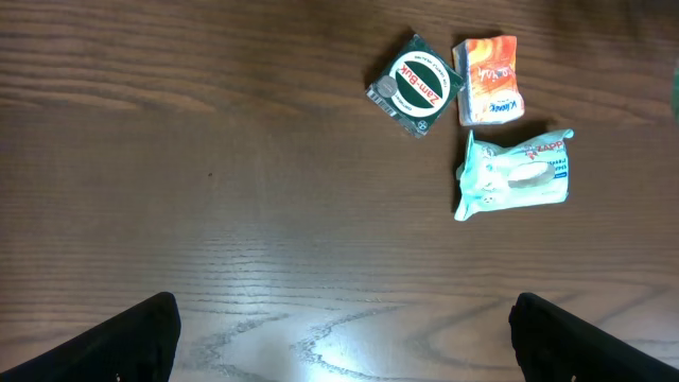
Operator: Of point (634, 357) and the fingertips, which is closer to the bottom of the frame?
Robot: Point (634, 357).
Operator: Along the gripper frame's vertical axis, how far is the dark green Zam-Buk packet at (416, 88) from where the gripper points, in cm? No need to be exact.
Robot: Up 2cm.
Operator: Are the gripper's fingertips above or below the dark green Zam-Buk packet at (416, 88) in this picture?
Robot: Below.
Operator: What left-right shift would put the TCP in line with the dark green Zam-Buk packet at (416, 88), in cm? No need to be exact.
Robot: Right 6cm.
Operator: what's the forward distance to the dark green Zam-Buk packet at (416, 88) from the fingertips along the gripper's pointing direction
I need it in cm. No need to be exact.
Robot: 24cm.
